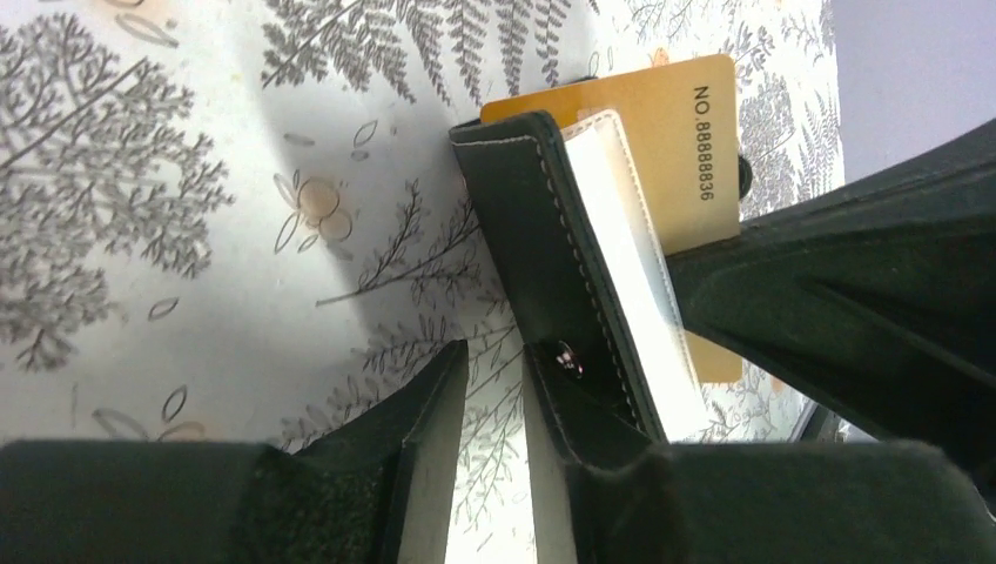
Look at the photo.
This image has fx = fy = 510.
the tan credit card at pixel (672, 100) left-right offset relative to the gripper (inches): 1.5 to the right
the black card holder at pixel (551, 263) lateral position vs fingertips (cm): 1.3 to the right
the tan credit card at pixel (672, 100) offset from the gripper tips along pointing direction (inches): 0.5
